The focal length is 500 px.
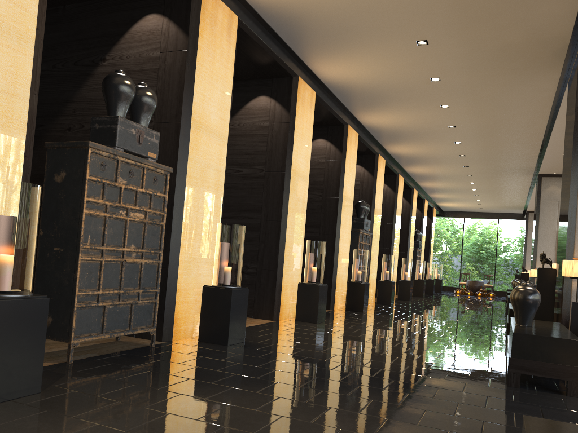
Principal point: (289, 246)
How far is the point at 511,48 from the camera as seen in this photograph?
732 centimetres

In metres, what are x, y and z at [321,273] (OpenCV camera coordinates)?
(0.55, 0.46, 8.53)

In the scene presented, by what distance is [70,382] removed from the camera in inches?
145

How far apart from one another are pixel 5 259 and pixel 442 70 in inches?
291

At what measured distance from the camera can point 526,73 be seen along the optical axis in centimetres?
816

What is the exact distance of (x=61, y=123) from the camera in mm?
6437

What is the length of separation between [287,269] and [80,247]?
4625 millimetres

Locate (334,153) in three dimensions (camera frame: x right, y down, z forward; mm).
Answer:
(1017, -2084, 11184)

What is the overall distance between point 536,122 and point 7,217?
10.6 meters

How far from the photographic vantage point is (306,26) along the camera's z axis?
23.5 feet

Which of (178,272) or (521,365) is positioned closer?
(521,365)

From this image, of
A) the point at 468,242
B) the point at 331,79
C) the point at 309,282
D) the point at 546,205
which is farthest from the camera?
the point at 468,242

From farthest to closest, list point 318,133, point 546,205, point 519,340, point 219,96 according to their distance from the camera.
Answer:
point 546,205
point 318,133
point 219,96
point 519,340

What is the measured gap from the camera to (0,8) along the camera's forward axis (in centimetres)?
358

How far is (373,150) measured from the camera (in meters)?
13.4

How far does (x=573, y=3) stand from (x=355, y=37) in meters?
2.80

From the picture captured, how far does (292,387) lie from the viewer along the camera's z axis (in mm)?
4063

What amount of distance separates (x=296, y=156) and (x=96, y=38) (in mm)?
3611

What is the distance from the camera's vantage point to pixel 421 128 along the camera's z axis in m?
11.8

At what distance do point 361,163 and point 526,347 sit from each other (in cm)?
982

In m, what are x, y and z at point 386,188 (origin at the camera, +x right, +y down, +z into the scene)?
(3.25, -1.91, 16.61)

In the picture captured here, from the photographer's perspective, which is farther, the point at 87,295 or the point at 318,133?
the point at 318,133

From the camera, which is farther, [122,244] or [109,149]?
[122,244]
